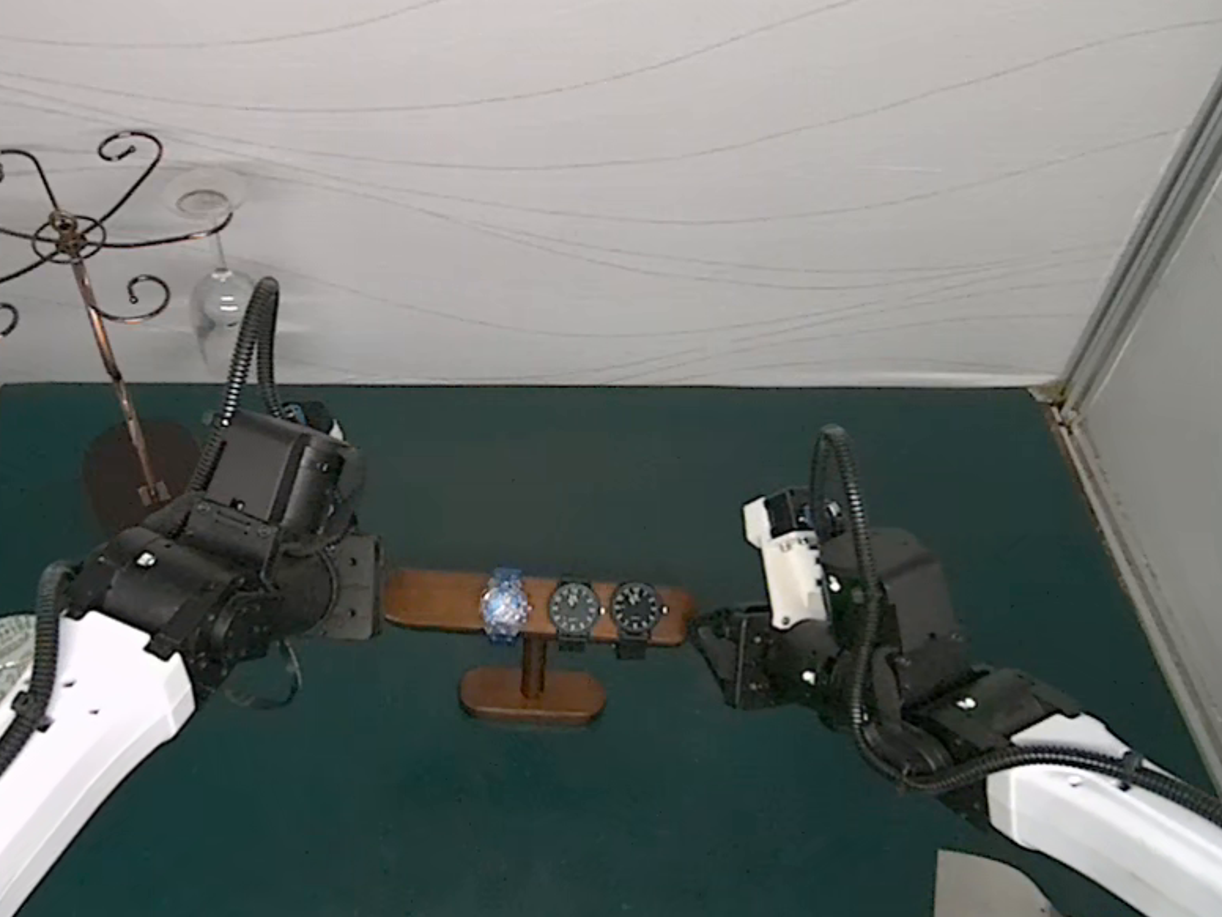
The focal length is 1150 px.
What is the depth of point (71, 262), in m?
0.910
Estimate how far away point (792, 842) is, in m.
0.923
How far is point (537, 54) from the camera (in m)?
0.967
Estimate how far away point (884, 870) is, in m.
0.910
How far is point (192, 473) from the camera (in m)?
1.149
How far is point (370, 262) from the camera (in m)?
1.167
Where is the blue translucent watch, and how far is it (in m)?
(504, 607), 0.871 m
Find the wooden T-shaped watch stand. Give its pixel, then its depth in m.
(414, 597), 0.888 m
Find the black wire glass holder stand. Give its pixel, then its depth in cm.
(147, 476), 111.3 cm
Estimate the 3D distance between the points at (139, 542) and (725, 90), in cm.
67.8
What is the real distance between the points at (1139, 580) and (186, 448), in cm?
96.5
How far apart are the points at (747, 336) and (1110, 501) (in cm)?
42.4
